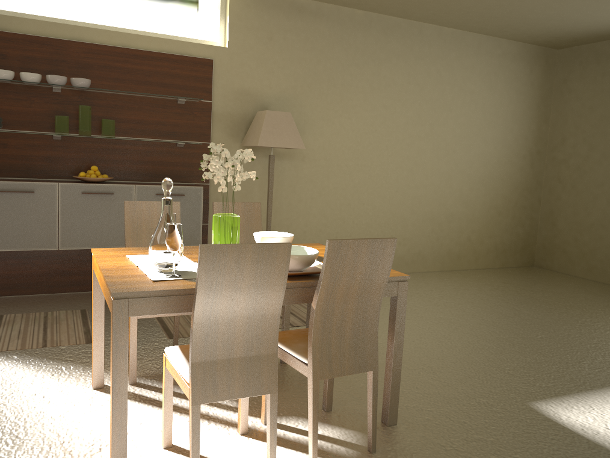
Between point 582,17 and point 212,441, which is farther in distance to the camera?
point 582,17

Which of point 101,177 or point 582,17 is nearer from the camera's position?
point 101,177

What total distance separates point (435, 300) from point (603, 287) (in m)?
2.49

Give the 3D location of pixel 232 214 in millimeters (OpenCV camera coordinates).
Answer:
(-373, -74, 2744)

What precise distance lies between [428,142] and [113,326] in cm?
518

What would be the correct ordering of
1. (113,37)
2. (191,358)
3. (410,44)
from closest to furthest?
(191,358) < (113,37) < (410,44)

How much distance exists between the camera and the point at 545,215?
24.4 ft

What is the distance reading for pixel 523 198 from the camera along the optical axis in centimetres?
734

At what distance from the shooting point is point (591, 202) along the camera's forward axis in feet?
22.3

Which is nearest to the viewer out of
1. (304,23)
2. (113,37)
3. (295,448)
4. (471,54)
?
(295,448)

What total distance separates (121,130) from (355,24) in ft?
9.12

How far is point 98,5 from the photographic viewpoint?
4.84m

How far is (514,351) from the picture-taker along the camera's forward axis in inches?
157

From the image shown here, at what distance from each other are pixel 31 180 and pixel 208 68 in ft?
6.27

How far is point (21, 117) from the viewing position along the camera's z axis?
15.0 ft

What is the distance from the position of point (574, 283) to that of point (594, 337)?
235 cm

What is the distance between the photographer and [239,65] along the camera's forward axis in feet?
17.6

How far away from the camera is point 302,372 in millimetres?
2374

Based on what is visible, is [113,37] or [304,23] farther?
[304,23]

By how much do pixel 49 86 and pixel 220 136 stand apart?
1.59 meters

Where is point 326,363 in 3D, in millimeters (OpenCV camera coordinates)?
(94, 587, 2335)

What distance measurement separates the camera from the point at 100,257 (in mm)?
2693

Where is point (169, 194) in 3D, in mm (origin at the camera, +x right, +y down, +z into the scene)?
(-611, -157, 2403)
